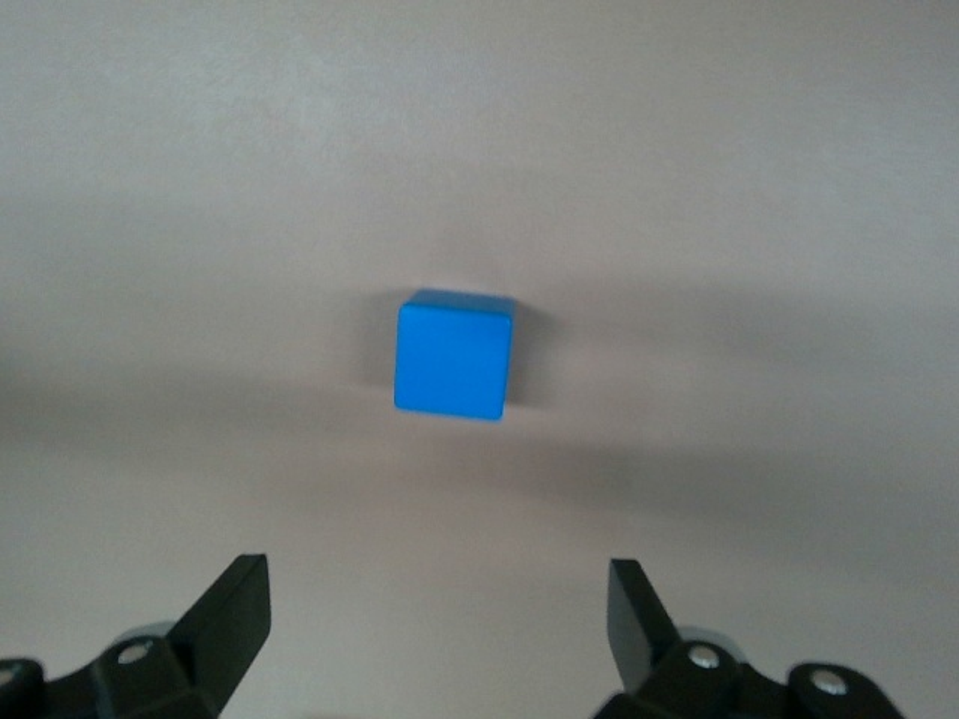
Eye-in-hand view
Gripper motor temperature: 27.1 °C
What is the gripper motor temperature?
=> The gripper motor temperature is 27.1 °C.
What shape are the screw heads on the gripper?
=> Round
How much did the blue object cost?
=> I can't tell its price from a photo.
How far must the end effector move forward until its tips are level with the blue cube seen at (453, 355)? Measure in centimeters.
=> 10
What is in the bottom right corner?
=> It's a black gripper finger with metal screws.
For the hand to aim right at the blue cube seen at (453, 355), up or down according to its camera?
=> up
